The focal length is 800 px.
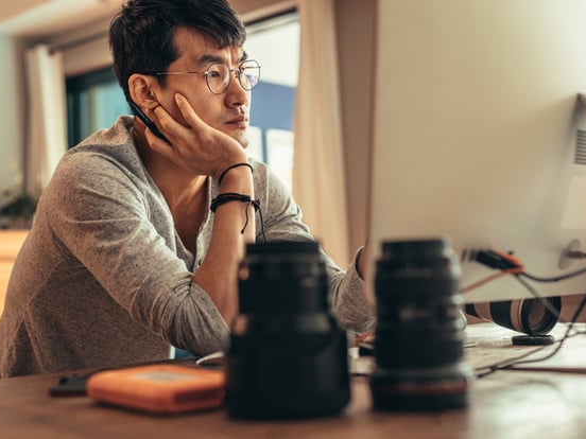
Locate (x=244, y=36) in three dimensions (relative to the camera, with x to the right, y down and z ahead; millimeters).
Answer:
(-99, -376, 1632)

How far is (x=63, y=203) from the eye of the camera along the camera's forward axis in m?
1.31

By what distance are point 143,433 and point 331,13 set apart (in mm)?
3678

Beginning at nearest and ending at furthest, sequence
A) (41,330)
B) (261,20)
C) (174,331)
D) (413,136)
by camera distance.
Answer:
(413,136) → (174,331) → (41,330) → (261,20)

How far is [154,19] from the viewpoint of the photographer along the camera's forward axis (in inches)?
63.2

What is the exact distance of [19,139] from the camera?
574cm

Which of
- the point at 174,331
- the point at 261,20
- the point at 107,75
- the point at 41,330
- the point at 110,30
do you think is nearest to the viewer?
the point at 174,331

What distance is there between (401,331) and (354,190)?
344 centimetres

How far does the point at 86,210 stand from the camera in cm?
126

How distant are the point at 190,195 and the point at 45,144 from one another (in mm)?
4187

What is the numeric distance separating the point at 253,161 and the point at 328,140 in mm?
2316

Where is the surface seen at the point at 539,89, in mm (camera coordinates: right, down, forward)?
(266, -140, 864)

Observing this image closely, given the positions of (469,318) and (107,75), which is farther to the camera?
(107,75)

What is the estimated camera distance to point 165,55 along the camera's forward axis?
1624mm

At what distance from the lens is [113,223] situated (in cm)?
122

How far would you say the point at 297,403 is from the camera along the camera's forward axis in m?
0.59

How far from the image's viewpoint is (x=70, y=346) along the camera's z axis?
141 cm

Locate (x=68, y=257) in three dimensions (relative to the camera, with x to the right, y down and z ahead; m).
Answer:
(-0.39, 0.07, 1.38)

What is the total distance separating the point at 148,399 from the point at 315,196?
3339 mm

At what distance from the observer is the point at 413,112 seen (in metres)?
0.73

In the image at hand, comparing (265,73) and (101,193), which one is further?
(265,73)

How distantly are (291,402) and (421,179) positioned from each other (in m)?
0.25

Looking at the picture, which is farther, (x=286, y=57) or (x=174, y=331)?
(x=286, y=57)
